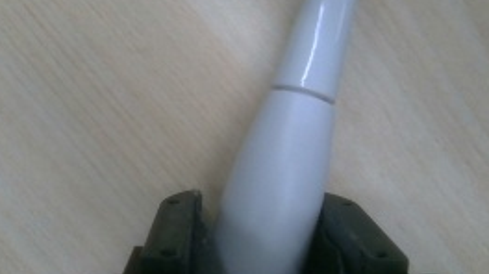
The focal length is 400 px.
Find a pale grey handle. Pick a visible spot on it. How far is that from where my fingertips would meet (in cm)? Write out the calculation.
Where the fingertips would meet: pixel (249, 219), depth ≈ 11.2 cm
Pale grey handle: pixel (278, 187), depth ≈ 8.4 cm
Forward = object depth − fingertip depth = 8.4 − 11.2 = -2.8 cm
Right of the fingertips ≈ 0.4 cm
Down from the fingertips ≈ -0.8 cm
Total distance = √(forward² + right² + down²) = √((-2.8)² + 0.4² + (-0.8)²) = 2.9 cm
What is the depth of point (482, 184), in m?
0.115
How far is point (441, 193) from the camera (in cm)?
11.5
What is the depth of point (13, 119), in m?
0.114
